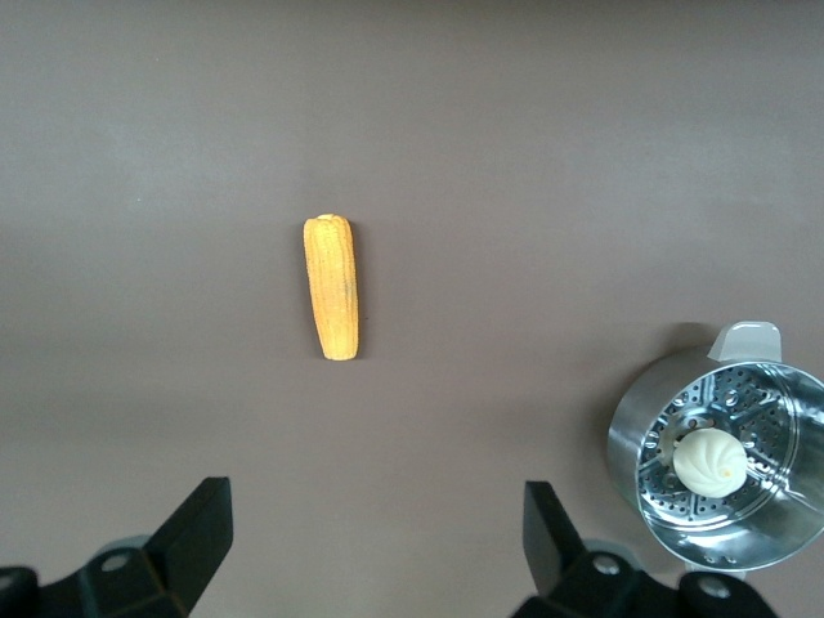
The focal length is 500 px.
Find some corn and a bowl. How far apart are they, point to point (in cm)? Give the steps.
Corn: pixel (334, 287), depth ≈ 51.5 cm
Bowl: pixel (644, 425), depth ≈ 51.9 cm
Gap in the image plane ≈ 35.4 cm
Depth gap = 51.9 − 51.5 = 0.4 cm
Straight-line distance = √(gap in the image plane² + depth gap²) = √(35.4² + 0.4²) = 35.4 cm
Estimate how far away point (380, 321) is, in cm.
56.7
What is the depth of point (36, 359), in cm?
56.2
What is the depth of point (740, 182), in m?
0.55
